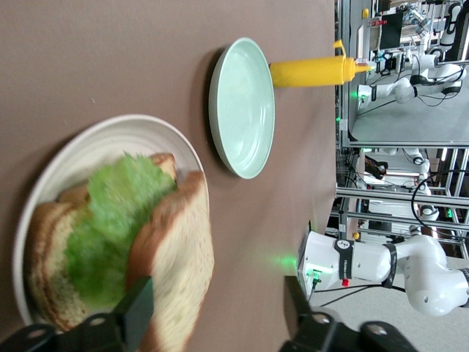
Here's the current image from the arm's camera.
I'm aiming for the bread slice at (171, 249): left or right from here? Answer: Left, judging by the image.
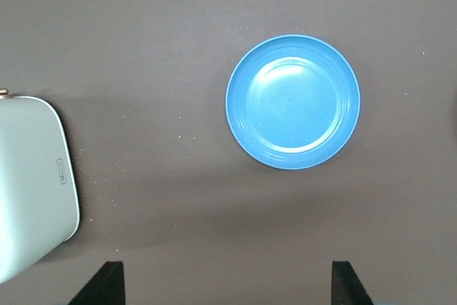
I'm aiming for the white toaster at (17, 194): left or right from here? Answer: Left, judging by the image.
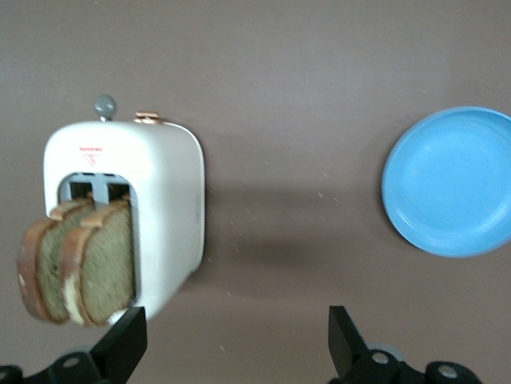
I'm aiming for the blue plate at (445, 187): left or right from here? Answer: Right, judging by the image.
